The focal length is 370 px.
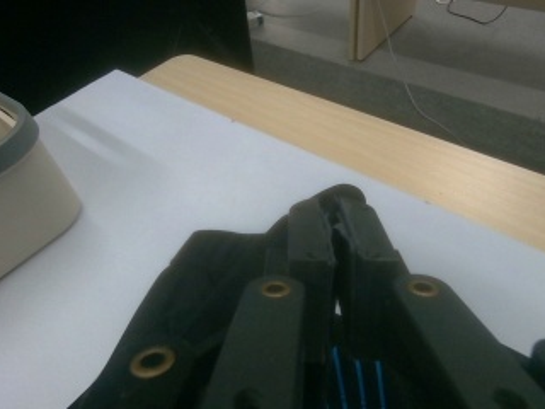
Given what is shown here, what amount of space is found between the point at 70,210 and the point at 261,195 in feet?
0.490

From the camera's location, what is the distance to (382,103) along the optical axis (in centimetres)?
144.8

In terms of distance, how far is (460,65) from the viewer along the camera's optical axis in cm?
154.9

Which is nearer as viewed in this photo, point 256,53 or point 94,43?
point 94,43

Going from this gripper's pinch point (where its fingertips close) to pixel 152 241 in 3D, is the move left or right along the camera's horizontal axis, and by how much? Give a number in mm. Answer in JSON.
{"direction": "left", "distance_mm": 106}

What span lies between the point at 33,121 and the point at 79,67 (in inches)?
40.93

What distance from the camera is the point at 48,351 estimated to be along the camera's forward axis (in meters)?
0.238

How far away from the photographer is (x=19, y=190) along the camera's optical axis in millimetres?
255

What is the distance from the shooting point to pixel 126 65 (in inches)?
49.49

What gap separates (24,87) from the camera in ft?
3.463

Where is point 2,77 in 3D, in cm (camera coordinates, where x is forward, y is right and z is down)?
(100.3, -69.9, -33.0)

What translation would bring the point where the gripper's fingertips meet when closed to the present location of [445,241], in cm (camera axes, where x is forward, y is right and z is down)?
(13.8, 10.4, 1.9)

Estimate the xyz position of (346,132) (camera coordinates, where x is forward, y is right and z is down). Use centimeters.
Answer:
(37.1, 7.6, -7.3)

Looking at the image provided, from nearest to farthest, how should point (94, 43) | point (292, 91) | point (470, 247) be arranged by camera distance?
1. point (470, 247)
2. point (292, 91)
3. point (94, 43)

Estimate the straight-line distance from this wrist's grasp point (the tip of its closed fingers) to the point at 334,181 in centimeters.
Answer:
19.3

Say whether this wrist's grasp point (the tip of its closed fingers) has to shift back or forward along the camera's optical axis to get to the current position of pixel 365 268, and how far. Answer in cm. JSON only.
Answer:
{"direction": "back", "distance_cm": 3.5}

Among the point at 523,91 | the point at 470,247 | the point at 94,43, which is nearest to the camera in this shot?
the point at 470,247

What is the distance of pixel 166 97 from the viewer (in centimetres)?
41.6

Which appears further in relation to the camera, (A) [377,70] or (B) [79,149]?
(A) [377,70]

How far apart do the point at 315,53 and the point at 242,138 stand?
5.127 feet

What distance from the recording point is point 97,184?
334 millimetres

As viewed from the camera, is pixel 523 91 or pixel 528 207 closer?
pixel 528 207

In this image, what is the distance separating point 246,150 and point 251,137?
0.020m

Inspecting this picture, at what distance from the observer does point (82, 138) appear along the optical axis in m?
0.384

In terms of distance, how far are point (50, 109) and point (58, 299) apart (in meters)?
0.259

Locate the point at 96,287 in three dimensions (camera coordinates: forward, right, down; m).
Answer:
(0.265, -0.122, 0.058)

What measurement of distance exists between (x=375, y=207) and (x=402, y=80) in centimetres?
143.2
